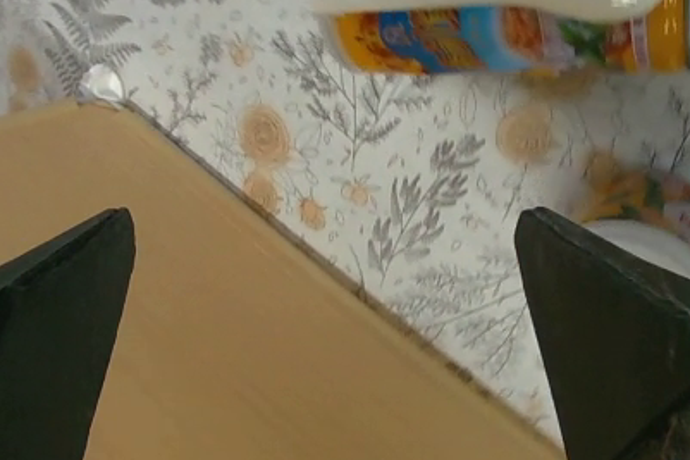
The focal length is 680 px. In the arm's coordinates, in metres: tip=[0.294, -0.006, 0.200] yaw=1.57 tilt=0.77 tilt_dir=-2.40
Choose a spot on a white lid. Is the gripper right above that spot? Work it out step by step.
White lid: at (651, 243)
Where the gripper would land: (537, 79)
Error right in the picture ≈ 0.053 m
Error up in the picture ≈ -0.044 m
Picture right, in the arm's axes = (cos(yaw), sin(yaw)) = (cos(1.57), sin(1.57)) = (0.001, 1.000)
Picture up, in the arm's axes = (-sin(yaw), cos(yaw)) = (-1.000, 0.001)
Move = error right × picture right + error up × picture up = 0.053 × (0.001, 1.000) + (-0.044) × (-1.000, 0.001) = (0.044, 0.053) m
Target = tip + move = (0.294, -0.006) + (0.044, 0.053) = (0.338, 0.047) m
Length of the move = √(0.044² + 0.053²) = 0.069 m
Lined up (within 0.02 m)? 0.069 ≥ 0.02, so no
